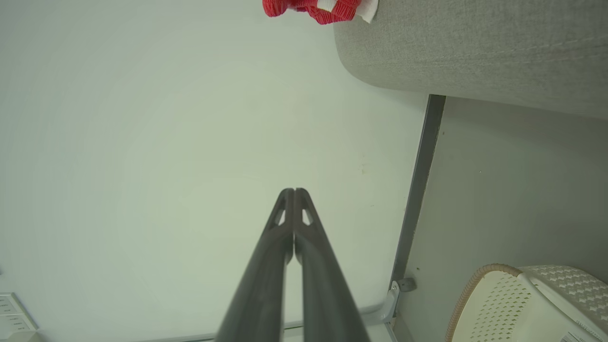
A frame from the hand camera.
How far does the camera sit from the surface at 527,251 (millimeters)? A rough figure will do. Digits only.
441
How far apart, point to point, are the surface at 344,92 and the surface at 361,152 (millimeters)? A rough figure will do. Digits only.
167
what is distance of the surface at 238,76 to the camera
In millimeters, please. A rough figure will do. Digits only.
520
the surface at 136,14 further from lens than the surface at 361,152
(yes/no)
no
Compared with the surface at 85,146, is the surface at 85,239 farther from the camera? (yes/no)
yes
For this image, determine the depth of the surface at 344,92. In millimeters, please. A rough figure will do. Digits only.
571
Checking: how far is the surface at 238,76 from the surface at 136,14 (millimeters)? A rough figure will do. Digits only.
221
